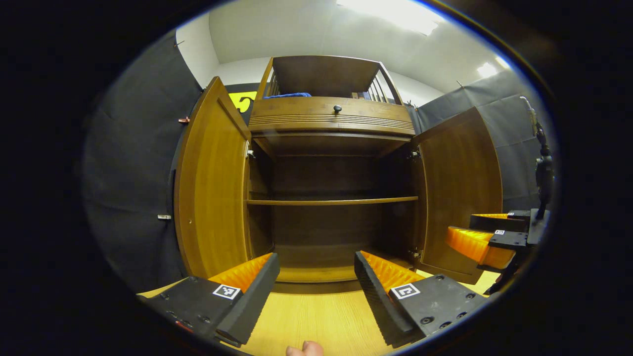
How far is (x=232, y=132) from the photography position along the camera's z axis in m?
0.308

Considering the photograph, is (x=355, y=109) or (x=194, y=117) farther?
(x=355, y=109)

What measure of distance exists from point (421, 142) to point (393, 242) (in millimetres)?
487

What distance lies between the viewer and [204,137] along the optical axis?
0.621 feet

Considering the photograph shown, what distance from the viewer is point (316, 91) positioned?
873 millimetres

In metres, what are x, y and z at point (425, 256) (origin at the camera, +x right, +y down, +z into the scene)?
(0.342, 0.269, 0.350)

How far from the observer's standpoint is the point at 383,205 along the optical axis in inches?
29.35

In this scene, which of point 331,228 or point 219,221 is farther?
point 331,228

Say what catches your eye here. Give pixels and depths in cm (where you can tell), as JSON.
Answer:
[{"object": "pale wood-grain floor", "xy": [316, 316]}, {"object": "small round dark knob", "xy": [337, 108], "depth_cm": 45.2}, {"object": "blue cloth", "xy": [286, 95], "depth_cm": 52.5}]

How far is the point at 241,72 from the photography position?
1024 millimetres

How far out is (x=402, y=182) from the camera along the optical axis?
0.543 metres

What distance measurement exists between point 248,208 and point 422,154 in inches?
22.27

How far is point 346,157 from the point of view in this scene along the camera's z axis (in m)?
0.820

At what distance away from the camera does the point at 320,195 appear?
31.66 inches

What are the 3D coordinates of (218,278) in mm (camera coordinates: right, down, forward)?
(-72, 83, 79)

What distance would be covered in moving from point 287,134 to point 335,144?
0.191m

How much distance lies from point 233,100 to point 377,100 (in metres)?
0.991

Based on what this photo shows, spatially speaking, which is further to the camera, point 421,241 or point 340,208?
point 340,208
